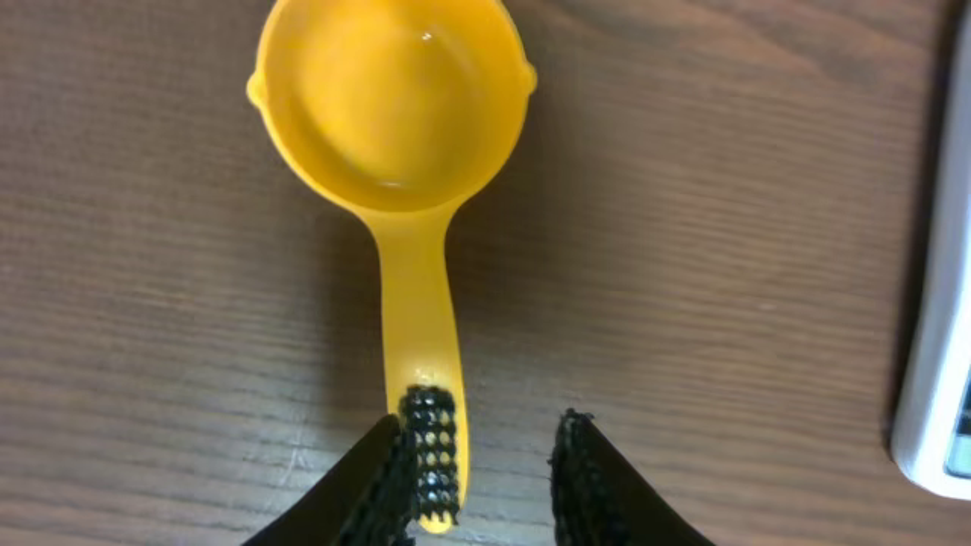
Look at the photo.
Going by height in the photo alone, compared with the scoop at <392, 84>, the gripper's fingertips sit lower.
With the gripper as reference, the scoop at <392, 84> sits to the left.
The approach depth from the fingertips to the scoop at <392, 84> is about 9 cm.
